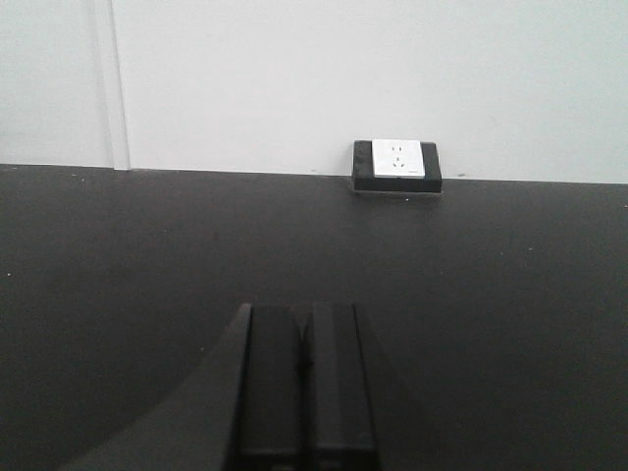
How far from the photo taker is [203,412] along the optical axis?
0.253 ft

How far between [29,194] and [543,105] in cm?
83.9

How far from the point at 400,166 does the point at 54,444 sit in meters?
0.641

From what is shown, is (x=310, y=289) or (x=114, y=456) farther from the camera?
(x=310, y=289)

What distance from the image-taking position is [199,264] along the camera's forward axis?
0.544 m

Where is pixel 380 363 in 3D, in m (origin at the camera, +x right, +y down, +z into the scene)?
(0.015, 0.030, 0.096)

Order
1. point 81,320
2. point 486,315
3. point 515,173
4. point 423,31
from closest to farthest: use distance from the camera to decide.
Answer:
1. point 81,320
2. point 486,315
3. point 423,31
4. point 515,173

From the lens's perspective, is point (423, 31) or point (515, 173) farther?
point (515, 173)

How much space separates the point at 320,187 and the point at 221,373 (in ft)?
2.402

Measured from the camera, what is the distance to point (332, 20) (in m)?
0.790

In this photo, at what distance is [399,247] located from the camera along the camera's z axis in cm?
60.2

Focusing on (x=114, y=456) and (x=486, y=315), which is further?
(x=486, y=315)

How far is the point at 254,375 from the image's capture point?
0.303 feet

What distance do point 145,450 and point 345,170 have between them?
2.739 feet

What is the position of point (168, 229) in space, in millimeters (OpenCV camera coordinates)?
(-177, 22, 636)

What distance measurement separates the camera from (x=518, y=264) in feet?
1.868

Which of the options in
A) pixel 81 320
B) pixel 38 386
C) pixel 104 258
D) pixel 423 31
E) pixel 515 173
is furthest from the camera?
pixel 515 173

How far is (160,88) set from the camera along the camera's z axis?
32.94 inches

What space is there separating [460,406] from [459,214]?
0.411 meters

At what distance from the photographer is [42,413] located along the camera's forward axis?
327 mm

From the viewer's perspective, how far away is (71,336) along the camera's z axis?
1.349 ft

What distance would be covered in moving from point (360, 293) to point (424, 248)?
0.480 ft

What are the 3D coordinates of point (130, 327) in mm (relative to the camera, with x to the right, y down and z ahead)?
(-152, 101, 428)
